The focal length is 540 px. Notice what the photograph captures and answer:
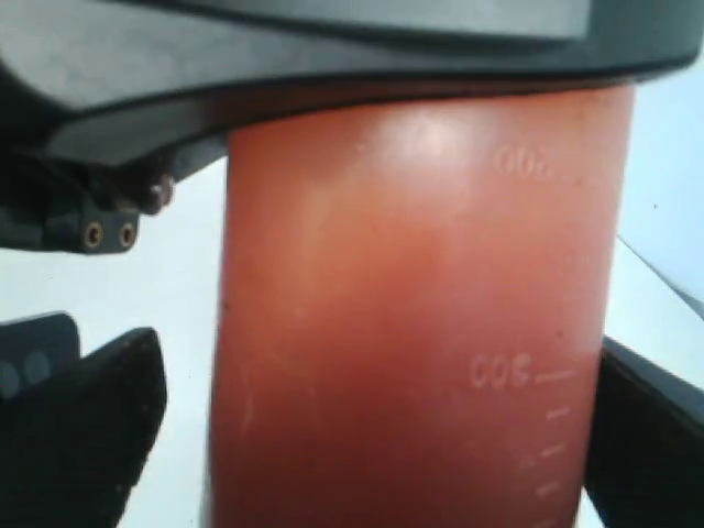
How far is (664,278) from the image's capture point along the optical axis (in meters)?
0.47

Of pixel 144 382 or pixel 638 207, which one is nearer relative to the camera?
pixel 144 382

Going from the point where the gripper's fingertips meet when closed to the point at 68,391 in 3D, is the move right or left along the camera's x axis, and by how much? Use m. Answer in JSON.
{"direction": "left", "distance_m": 0.046}

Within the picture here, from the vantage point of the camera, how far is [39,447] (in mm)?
77

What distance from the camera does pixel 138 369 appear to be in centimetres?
10.7

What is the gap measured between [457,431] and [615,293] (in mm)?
444

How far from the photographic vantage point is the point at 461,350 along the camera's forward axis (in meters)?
0.07

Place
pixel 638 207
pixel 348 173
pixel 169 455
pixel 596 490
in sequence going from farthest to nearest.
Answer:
pixel 638 207, pixel 169 455, pixel 596 490, pixel 348 173

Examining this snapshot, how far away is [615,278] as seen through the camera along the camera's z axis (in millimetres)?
475

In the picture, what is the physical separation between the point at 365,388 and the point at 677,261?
45.7cm

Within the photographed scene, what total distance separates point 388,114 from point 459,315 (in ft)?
0.09

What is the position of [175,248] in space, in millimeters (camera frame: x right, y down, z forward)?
(-186, 8, 579)

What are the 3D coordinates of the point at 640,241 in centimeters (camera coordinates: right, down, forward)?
(25.8, 0.1, 48.7)

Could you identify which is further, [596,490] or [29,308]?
[29,308]

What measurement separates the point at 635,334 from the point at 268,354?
427 mm

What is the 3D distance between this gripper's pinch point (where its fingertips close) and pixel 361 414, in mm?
51

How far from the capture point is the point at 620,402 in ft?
0.31

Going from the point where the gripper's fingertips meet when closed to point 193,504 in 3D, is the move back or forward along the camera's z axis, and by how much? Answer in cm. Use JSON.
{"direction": "forward", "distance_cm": 25.9}

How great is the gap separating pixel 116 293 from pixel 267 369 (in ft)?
1.72

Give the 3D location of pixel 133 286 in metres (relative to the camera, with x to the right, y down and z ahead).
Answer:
(-0.218, 0.046, 0.549)

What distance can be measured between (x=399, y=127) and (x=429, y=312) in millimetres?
23

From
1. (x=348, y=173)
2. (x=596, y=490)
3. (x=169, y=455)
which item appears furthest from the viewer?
(x=169, y=455)

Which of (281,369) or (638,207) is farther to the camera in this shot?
(638,207)

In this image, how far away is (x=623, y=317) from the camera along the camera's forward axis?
0.44 m

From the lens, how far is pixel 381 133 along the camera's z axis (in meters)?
0.07

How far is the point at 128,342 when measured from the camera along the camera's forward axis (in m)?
0.10

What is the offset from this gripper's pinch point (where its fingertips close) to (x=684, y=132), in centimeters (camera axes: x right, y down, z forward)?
(23.0, -10.9, 26.0)
